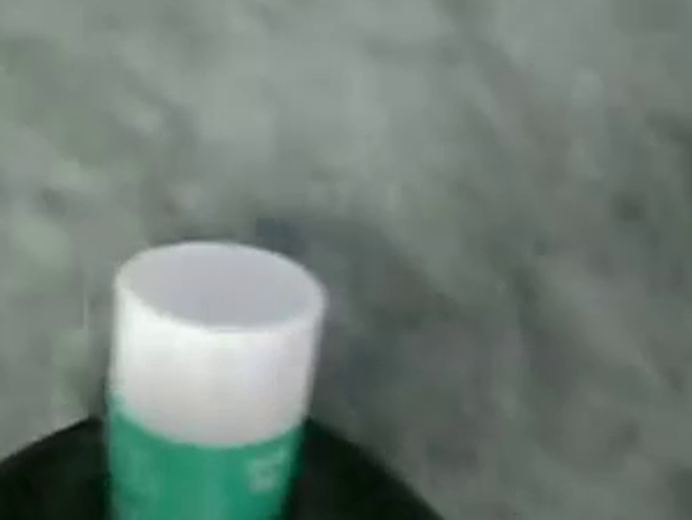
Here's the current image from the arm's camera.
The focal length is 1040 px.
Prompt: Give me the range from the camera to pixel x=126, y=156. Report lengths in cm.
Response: Maybe 11.2 cm.

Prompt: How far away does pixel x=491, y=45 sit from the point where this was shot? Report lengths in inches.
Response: 4.5 in from the camera.

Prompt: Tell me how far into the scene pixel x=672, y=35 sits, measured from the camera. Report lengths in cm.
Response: It's about 11.6 cm away.

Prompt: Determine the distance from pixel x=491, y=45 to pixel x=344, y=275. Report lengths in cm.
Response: I get 2.9 cm.

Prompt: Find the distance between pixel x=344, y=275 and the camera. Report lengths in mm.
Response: 120 mm.

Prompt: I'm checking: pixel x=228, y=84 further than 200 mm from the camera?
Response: No

